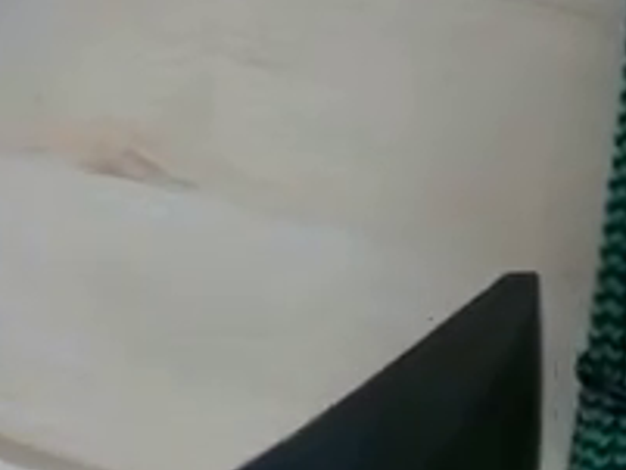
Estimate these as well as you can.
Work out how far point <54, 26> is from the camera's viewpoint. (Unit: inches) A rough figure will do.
Roughly 5in

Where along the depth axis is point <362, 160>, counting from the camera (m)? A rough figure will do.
Roughly 0.11m

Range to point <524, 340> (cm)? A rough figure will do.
Roughly 9cm

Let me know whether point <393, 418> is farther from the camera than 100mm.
No

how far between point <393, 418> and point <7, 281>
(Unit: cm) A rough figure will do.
Roughly 8cm

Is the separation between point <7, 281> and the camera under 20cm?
Yes

